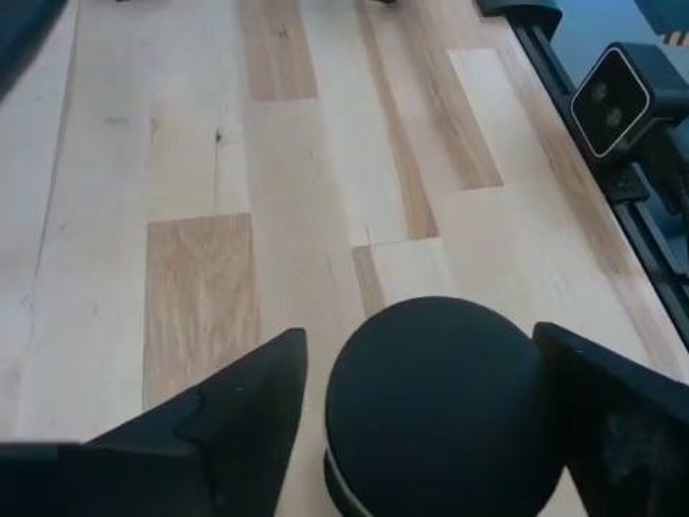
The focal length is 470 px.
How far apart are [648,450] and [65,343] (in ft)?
0.653

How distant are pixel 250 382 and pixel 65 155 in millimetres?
213

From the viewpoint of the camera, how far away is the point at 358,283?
20.9 cm

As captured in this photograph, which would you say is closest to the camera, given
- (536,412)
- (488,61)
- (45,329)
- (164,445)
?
(164,445)

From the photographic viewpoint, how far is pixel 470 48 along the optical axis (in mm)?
298

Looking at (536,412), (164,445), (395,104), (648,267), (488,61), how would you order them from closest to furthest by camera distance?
(164,445) < (536,412) < (648,267) < (395,104) < (488,61)

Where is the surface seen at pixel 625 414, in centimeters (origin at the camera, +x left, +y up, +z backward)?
(-4.4, -2.4, -6.9)

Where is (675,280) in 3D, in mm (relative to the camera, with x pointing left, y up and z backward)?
(-165, -11, -218)

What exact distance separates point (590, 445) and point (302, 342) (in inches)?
2.30

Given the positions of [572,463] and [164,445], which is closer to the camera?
[164,445]

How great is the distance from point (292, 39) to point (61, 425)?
23.9cm

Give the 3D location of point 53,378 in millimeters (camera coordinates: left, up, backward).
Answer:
(110, -45, -184)

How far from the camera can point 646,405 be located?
0.209 feet

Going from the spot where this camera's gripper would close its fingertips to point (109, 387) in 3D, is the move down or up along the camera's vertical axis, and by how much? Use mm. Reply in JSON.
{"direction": "down", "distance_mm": 29}

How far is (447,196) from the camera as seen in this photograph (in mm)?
236

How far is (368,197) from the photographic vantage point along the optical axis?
23.3cm

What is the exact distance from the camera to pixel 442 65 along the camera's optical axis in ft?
0.943

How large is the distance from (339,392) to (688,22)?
7.468ft

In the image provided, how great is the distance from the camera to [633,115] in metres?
0.213

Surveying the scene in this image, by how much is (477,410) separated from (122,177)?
209 mm

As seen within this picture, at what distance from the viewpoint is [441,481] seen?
0.077 meters

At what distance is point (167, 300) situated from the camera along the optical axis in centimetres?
20.1

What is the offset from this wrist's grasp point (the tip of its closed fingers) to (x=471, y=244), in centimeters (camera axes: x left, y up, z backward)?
(-4.3, 2.7, -11.4)

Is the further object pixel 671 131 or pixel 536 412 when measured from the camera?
pixel 671 131

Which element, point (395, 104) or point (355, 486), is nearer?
point (355, 486)

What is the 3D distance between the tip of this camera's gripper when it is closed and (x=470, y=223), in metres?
0.133

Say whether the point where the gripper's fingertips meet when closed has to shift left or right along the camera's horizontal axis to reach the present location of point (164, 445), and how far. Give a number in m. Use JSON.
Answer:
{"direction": "left", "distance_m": 0.041}
